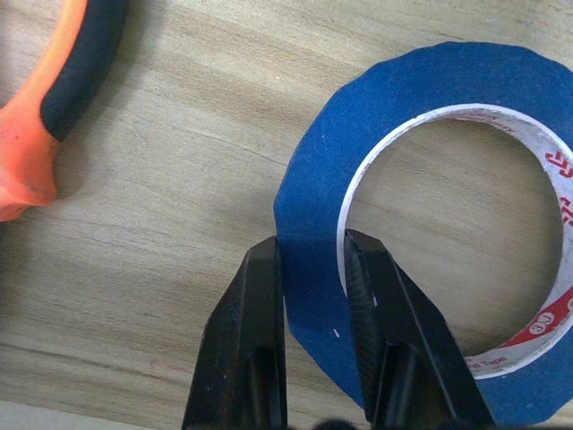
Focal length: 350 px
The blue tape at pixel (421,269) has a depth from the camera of 11.9 centimetres.
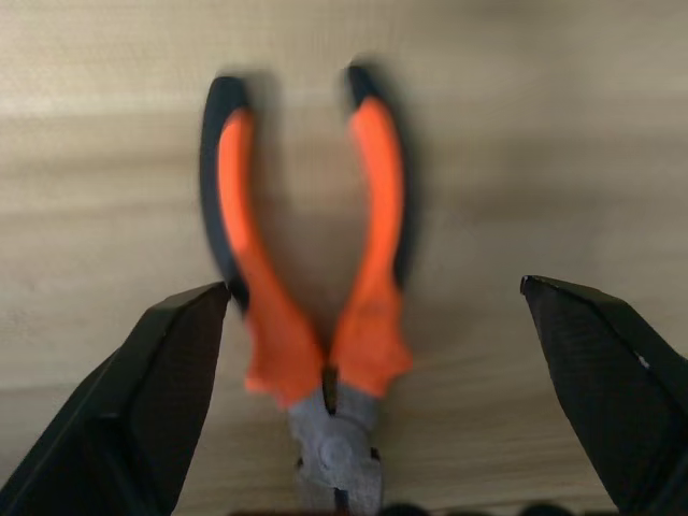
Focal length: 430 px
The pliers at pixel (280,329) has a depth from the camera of 10.9 centimetres.
